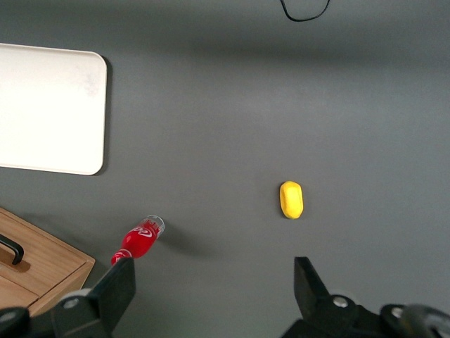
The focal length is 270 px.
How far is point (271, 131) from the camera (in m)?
0.597
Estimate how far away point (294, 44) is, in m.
0.575
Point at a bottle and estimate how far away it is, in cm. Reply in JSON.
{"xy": [140, 239], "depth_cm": 50.6}
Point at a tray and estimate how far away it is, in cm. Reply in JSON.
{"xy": [49, 108], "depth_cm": 59.7}
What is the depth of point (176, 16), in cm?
57.1
